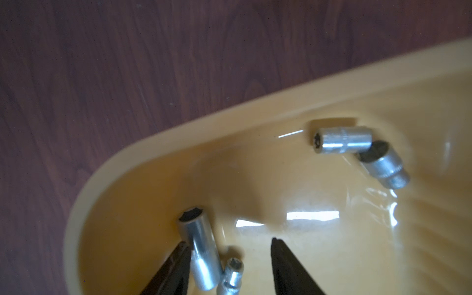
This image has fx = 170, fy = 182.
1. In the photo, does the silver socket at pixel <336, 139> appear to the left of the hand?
no
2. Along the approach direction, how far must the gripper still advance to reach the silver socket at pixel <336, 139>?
2.3 cm
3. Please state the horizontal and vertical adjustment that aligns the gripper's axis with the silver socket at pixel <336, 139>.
right by 5.8 cm, up by 5.1 cm
